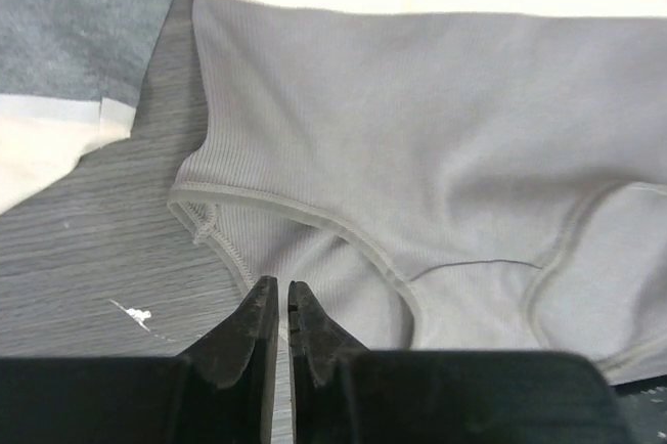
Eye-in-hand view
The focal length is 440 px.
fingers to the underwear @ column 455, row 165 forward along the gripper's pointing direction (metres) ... 0.078
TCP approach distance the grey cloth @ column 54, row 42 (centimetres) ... 7.7
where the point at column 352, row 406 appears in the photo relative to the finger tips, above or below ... below
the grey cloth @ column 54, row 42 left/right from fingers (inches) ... left: 3.3
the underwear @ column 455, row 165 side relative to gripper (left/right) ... right
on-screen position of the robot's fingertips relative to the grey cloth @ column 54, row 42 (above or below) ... below
